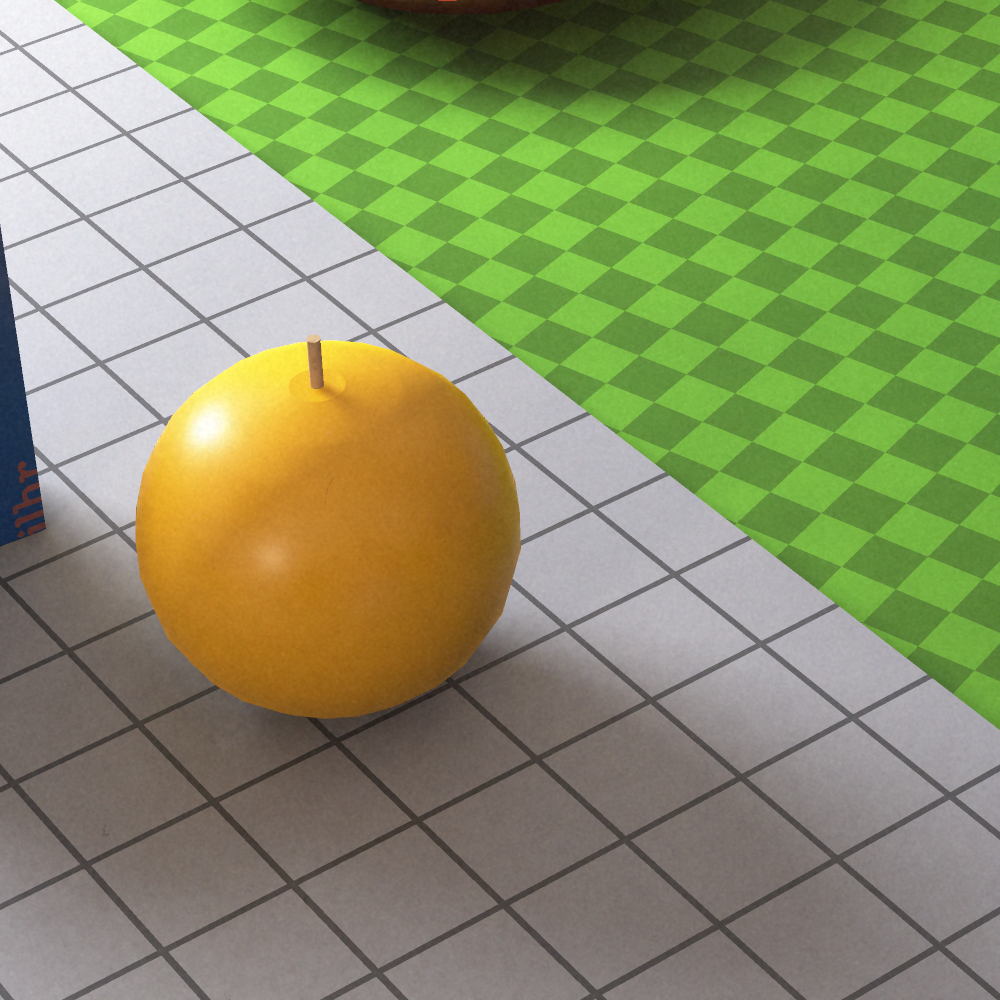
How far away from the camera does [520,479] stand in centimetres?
64.9

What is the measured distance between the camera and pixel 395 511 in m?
0.552

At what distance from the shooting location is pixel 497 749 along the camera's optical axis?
0.584 m

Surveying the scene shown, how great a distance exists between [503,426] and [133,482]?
0.079 meters

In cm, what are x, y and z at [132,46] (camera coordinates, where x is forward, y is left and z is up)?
(80.3, 9.4, 11.6)

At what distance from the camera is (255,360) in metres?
0.577

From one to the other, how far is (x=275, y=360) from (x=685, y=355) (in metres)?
0.140

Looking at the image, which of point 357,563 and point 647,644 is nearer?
point 357,563

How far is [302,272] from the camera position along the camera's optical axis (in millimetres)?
713

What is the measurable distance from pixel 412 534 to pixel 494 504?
2.1 cm

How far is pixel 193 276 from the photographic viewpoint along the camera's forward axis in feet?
2.339

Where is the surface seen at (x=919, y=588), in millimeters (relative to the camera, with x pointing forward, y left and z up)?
(622, -83, -18)

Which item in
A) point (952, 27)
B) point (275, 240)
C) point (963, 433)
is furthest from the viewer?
point (952, 27)

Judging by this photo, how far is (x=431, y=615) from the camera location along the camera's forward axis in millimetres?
559

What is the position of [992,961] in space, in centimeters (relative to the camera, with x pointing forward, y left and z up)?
(53.8, -8.4, -7.9)

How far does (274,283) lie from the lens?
710 mm

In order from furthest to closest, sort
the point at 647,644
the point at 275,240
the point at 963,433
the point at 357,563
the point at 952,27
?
the point at 952,27 → the point at 275,240 → the point at 963,433 → the point at 647,644 → the point at 357,563

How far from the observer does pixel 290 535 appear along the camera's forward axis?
1.803 ft

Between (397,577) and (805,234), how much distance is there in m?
0.207

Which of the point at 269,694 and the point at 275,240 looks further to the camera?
the point at 275,240

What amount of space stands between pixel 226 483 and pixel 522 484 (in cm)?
10.7

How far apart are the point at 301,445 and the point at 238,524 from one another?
18 millimetres
